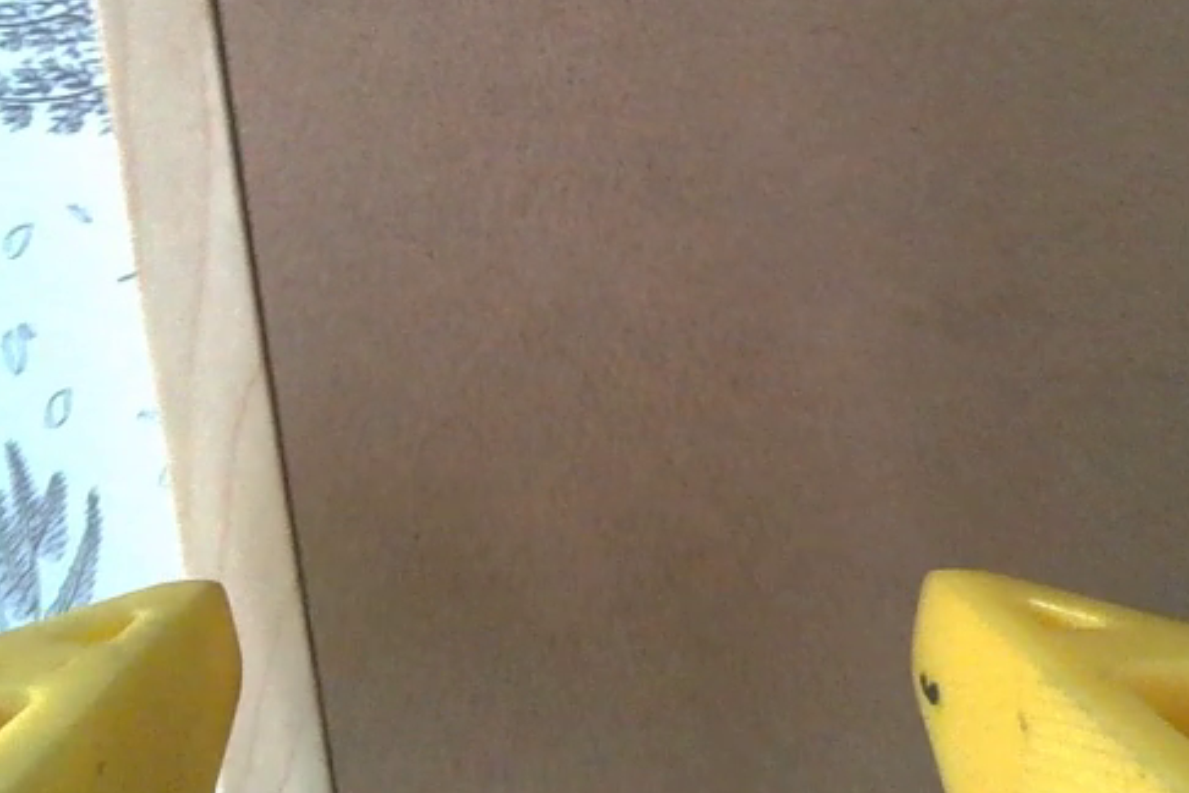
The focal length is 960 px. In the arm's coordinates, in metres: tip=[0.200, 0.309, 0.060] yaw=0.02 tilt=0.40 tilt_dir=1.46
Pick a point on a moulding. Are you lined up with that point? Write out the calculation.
Moulding: at (179, 285)
Spot straight below the gripper: (557, 503)
Error right in the image ~ -0.051 m
Error up in the image ~ 0.031 m
Image right, in the arm's axes = (cos(yaw), sin(yaw)) = (cos(0.02), sin(0.02)) = (1.000, 0.020)
Image up, in the arm's axes = (-sin(yaw), cos(yaw)) = (-0.020, 1.000)
Move = error right * image right + error up * image up = -0.051 * (1.000, 0.020) + 0.031 * (-0.020, 1.000) = (-0.052, 0.030) m
Goal = tip + move = (0.200, 0.309) + (-0.052, 0.030) = (0.148, 0.339) m
Length of the move = sqrt((-0.052)**2 + 0.030**2) = 0.060 m
Lined up (within 0.02 m)? 0.060 >= 0.02, so no
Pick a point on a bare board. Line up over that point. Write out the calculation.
Bare board: at (754, 211)
Spot straight below the gripper: (557, 503)
Error right in the image ~ 0.028 m
Error up in the image ~ 0.039 m
Image right, in the arm's axes = (cos(yaw), sin(yaw)) = (cos(0.02), sin(0.02)) = (1.000, 0.020)
Image up, in the arm's axes = (-sin(yaw), cos(yaw)) = (-0.020, 1.000)
Move = error right * image right + error up * image up = 0.028 * (1.000, 0.020) + 0.039 * (-0.020, 1.000) = (0.027, 0.040) m
Goal = tip + move = (0.200, 0.309) + (0.027, 0.040) = (0.227, 0.349) m
Length of the move = sqrt(0.027**2 + 0.040**2) = 0.048 m
Lined up before moving (within 0.02 m)? 0.048 >= 0.02, so no
